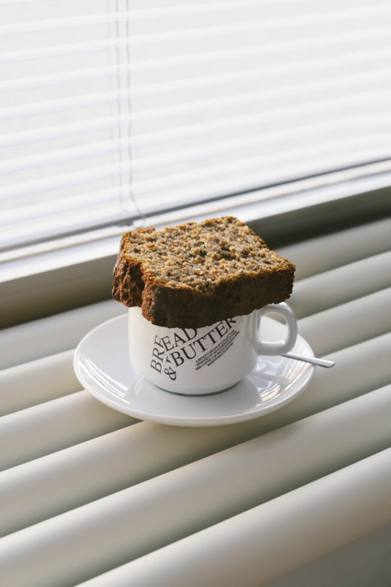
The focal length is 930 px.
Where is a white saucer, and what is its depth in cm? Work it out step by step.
Location: (187, 410)
Edge pixels: (75, 372), (303, 388)
Apparent size = √((303 - 75)² + (388 - 372)²) = 229 px
Actual size ≈ 14.6 cm
Depth = focal length × actual size / apparent size = 930 × 14.6 / 229 = 59.3 cm
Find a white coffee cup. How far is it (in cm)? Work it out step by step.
Location: (204, 351)
Edge pixels: (131, 360), (296, 336)
Apparent size = √((296 - 131)² + (360 - 336)²) = 167 px
Actual size ≈ 10.3 cm
Depth = focal length × actual size / apparent size = 930 × 10.3 / 167 = 57.4 cm
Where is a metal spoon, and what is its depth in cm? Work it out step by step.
Location: (310, 360)
Edge pixels: (282, 354), (334, 364)
Apparent size = √((334 - 282)² + (364 - 354)²) = 53 px
Actual size ≈ 3.5 cm
Depth = focal length × actual size / apparent size = 930 × 3.5 / 53 = 61.4 cm
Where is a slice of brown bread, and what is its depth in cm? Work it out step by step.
Location: (199, 272)
Edge pixels: (114, 274), (294, 272)
Apparent size = √((294 - 114)² + (274 - 272)²) = 180 px
Actual size ≈ 11.1 cm
Depth = focal length × actual size / apparent size = 930 × 11.1 / 180 = 57.4 cm
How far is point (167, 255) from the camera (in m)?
0.589
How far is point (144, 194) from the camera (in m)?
0.815
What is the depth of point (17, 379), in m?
0.628
